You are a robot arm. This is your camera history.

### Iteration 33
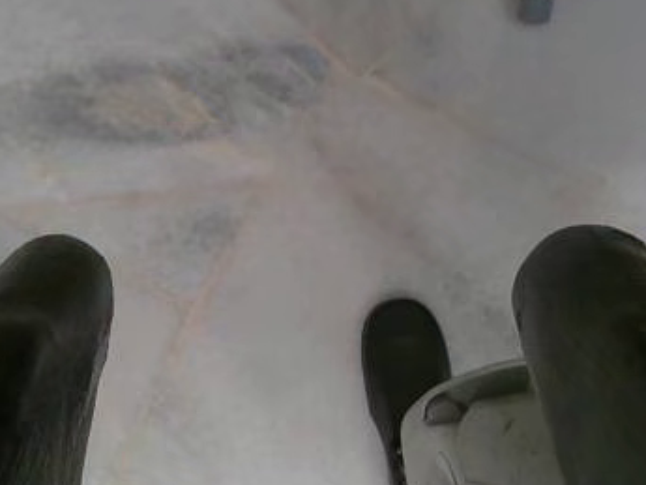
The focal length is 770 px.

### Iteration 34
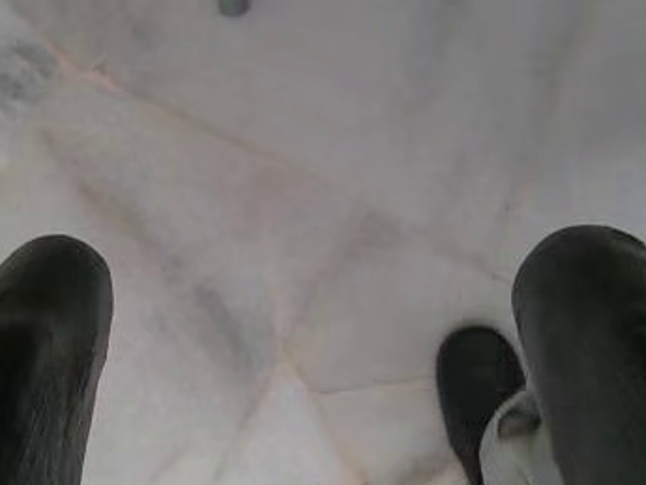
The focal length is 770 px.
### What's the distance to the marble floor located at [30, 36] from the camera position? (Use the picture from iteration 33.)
0.633 m

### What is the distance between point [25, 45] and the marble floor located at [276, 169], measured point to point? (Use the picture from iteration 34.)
0.248 m

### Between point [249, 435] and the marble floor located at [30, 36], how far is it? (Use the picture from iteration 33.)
0.383 m

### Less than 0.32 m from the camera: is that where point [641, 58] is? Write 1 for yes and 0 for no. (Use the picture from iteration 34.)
0

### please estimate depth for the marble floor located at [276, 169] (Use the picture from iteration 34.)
0.636 m

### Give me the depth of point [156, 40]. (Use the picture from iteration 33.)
0.630 m

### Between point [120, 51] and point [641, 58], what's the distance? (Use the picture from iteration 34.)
0.424 m

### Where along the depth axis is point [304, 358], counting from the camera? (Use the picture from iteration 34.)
0.632 m

